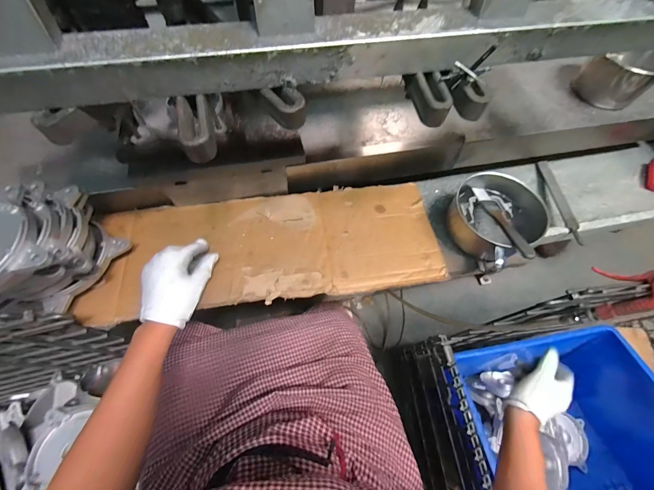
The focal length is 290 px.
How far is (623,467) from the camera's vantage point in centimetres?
87.8

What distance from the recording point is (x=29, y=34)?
249 mm

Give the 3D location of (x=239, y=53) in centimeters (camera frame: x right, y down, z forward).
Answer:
(-8.3, -18.1, 27.5)

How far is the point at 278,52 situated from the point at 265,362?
529 mm

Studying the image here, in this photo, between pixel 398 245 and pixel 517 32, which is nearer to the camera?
pixel 517 32

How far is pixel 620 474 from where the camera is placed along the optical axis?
0.88m

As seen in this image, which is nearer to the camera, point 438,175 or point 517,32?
point 517,32

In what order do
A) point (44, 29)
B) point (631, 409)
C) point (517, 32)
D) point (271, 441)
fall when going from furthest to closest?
point (631, 409) > point (271, 441) > point (517, 32) > point (44, 29)

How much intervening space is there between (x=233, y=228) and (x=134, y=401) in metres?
0.28

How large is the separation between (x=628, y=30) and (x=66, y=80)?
0.61 metres

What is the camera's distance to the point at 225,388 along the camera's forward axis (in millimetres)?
546

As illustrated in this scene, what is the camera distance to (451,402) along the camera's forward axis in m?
0.78

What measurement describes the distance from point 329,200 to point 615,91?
662 millimetres

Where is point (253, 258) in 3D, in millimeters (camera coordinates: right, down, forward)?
(-126, 23, 497)

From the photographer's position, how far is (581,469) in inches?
34.95

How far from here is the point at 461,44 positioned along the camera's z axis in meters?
0.32

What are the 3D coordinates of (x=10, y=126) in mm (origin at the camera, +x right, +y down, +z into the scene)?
(-546, -206, 503)

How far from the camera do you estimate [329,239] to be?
0.52 meters

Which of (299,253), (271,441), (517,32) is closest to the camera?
(517,32)

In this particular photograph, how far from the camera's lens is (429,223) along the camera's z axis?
541 millimetres

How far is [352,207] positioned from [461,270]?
0.738ft

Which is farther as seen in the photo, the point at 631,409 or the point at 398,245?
the point at 631,409

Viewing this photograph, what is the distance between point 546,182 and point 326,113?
0.53 metres
